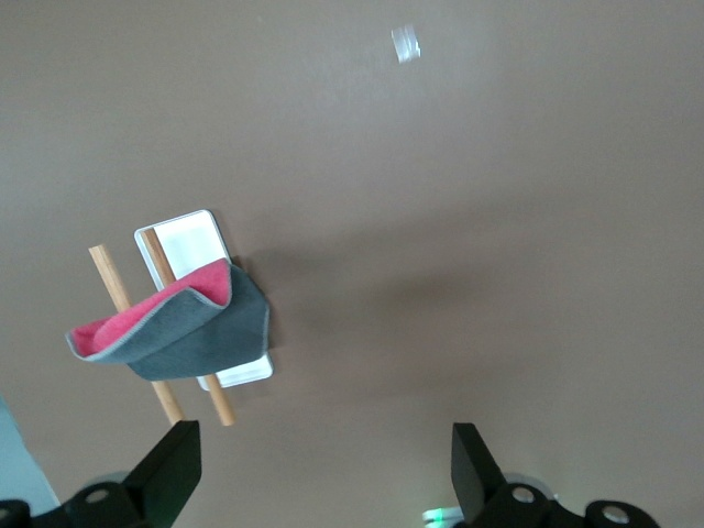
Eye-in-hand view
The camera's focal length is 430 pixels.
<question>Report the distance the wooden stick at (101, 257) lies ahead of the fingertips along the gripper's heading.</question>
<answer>25.1 cm</answer>
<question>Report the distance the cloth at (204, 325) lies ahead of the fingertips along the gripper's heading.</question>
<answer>29.9 cm</answer>
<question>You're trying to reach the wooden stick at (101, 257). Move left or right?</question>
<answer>Left</answer>
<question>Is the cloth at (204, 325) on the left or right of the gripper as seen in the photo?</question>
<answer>Left</answer>
